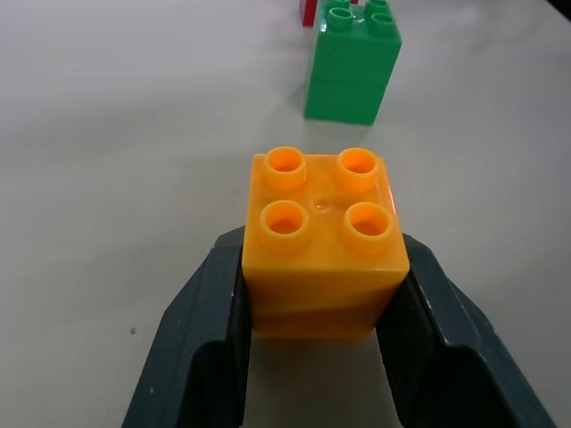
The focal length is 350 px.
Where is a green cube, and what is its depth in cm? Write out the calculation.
Position in the image: (352, 61)
Edge pixels: (313, 56), (394, 65)
Apparent span = √((394 − 313)² + (65 − 56)²) = 81 px
Actual span ≈ 3.2 cm
Depth = focal length × actual span ÷ apparent span = 350 × 3.2 ÷ 81 = 13.8 cm
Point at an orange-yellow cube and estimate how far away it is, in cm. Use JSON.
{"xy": [323, 245], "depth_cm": 7.0}
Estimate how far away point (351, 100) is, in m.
0.15
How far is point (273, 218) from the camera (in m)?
0.07
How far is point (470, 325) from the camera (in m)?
0.06
